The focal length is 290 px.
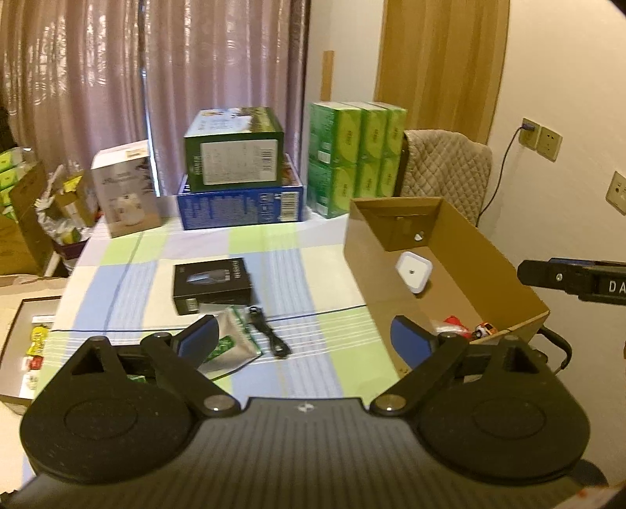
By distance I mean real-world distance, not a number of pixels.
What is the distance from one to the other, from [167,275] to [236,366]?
0.245 meters

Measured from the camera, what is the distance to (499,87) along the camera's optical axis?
756 mm

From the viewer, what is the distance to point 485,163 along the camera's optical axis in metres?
0.873

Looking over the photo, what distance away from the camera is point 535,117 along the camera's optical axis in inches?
25.65

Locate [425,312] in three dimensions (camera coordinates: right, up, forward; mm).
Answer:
(214, -114, 482)

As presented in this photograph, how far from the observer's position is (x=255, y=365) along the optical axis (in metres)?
0.388

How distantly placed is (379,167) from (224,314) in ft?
1.745

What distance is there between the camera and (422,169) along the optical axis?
0.826 metres

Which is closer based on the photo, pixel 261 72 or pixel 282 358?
pixel 282 358

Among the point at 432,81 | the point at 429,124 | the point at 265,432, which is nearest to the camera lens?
the point at 265,432

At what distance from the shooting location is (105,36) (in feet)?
3.011

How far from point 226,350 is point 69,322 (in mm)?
320

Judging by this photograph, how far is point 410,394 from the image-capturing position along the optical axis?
63mm

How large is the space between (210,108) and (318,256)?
122.1 cm

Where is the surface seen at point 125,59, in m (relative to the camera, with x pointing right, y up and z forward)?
(-0.907, 0.949, 1.034)

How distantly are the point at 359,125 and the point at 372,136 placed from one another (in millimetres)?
53

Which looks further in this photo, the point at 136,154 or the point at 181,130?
the point at 181,130

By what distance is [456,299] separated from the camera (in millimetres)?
508

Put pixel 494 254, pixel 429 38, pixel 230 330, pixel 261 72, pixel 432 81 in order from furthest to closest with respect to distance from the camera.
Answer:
pixel 261 72
pixel 432 81
pixel 429 38
pixel 494 254
pixel 230 330

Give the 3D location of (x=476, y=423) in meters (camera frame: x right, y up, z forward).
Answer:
(0.037, -0.038, 0.046)

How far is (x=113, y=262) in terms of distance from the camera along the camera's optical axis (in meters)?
0.519

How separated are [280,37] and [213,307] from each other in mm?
1357

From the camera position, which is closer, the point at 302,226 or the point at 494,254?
the point at 494,254
